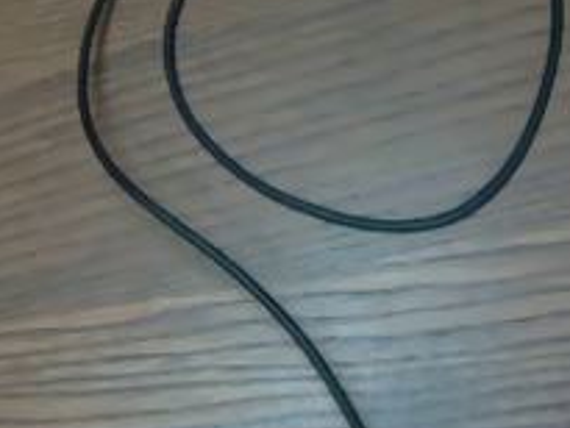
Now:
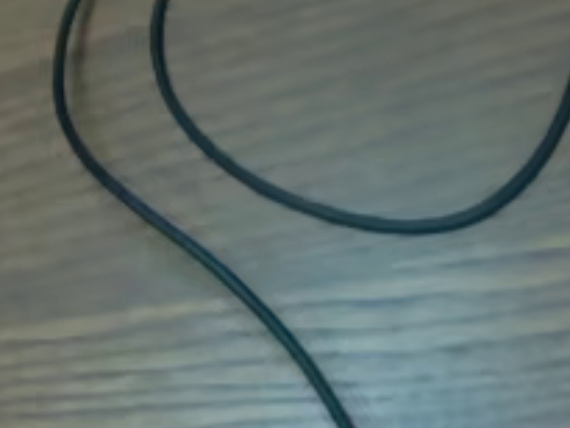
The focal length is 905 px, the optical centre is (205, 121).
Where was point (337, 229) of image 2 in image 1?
[334, 227]
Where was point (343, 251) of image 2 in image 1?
[339, 247]
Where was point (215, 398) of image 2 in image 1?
[230, 377]
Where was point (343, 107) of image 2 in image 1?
[338, 116]
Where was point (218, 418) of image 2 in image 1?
[233, 394]
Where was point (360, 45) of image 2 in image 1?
[353, 59]
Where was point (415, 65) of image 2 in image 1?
[403, 78]
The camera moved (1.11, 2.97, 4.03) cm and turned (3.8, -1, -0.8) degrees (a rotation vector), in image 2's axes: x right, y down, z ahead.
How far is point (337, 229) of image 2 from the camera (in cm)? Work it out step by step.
In image 1: (334, 227)
Lens distortion: small
With the camera's turn undone = (334, 227) rotated by (-3.8, 1, 0.8) degrees = (350, 291)
Disparity in y = 291 - 229 = 62 px
Pixels from centre = 291 - 121 = 170 px
Depth = (focal length * move down - pixels from centre * move ahead) / disparity = (905 * 2.97 - 170 * 4.03) / 62 = (2687.85 - 685.1) / 62 = 2002.75 / 62 = 32.3 cm
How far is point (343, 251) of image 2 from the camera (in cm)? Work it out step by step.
In image 1: (339, 247)
Lens distortion: small
With the camera's turn undone = (339, 247) rotated by (-3.8, 1, 0.8) degrees = (355, 311)
Disparity in y = 311 - 251 = 60 px
Pixels from centre = 311 - 121 = 190 px
Depth = (focal length * move down - pixels from centre * move ahead) / disparity = (905 * 2.97 - 190 * 4.03) / 60 = (2687.85 - 765.7) / 60 = 1922.15 / 60 = 32.0 cm
